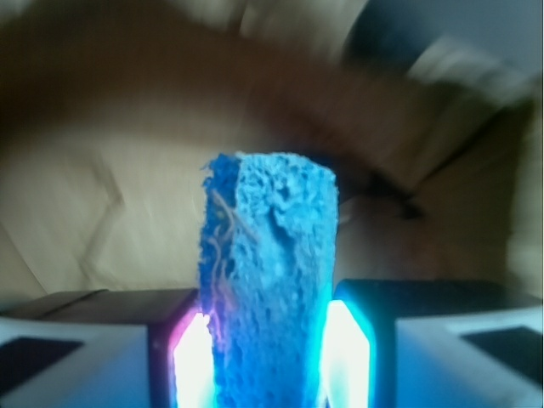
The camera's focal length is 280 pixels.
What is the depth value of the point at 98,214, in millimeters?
approximately 151 mm
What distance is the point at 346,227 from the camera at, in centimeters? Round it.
approximately 18 cm
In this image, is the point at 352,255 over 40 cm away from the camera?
nope
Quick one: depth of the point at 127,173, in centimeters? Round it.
approximately 16 cm
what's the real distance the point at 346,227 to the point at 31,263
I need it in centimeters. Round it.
approximately 18 cm
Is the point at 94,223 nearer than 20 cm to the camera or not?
yep
